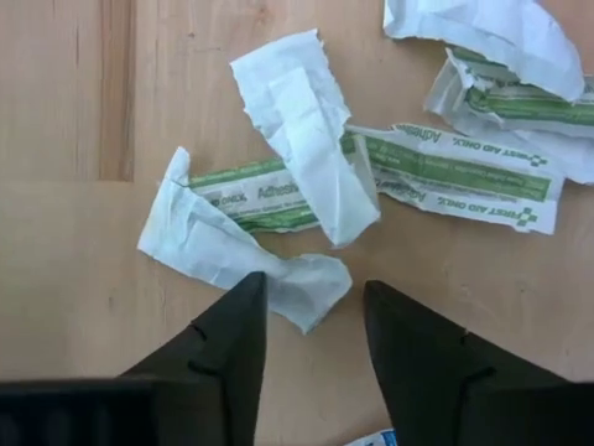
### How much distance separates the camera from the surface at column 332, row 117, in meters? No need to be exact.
About 0.10 m

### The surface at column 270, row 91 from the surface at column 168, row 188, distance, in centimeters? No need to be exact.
About 4 cm

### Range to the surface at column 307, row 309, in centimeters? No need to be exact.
About 11 cm

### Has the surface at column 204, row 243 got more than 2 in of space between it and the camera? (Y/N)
Y

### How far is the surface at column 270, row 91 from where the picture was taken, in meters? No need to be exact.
About 0.10 m

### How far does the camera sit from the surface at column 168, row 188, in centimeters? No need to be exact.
About 11 cm

